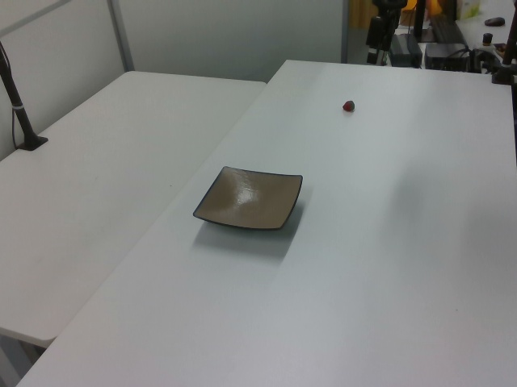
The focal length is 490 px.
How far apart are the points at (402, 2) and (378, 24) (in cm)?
6.9
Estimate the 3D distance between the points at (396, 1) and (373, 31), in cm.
7.3
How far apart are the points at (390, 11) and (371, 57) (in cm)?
10.0
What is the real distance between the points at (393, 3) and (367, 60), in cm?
12.6
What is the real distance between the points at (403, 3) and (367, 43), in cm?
10.7
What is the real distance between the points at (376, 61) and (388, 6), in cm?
11.5
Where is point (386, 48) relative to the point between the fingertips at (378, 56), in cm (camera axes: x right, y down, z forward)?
2.5, -2.4, 2.7
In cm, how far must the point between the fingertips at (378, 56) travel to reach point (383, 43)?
4.6
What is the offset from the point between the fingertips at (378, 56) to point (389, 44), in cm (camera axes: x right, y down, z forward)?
3.1, -3.1, 1.8
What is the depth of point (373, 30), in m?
1.025
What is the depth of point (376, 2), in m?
1.031
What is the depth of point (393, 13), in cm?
106.4
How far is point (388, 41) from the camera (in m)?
1.137
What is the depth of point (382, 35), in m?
1.050
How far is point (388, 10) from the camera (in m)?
1.032
